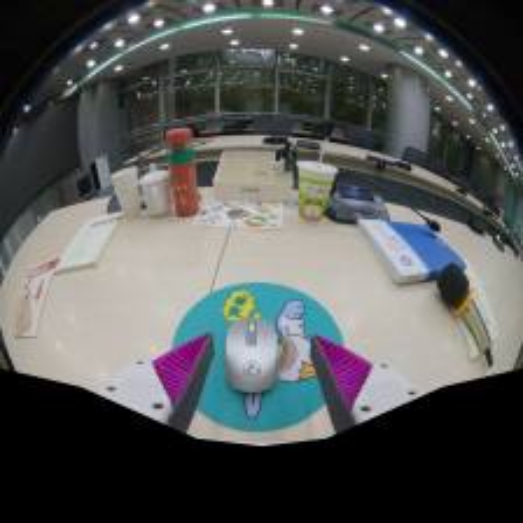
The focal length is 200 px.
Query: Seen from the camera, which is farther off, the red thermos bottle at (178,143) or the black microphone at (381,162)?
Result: black microphone
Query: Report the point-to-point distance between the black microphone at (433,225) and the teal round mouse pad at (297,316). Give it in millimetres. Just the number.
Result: 512
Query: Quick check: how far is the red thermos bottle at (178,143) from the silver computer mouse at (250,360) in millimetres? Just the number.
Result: 447
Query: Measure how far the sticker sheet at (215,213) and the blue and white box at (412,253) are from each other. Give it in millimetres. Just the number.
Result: 482
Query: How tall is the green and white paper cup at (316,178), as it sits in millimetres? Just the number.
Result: 135
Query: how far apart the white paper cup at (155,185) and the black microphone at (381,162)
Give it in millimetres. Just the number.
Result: 1671
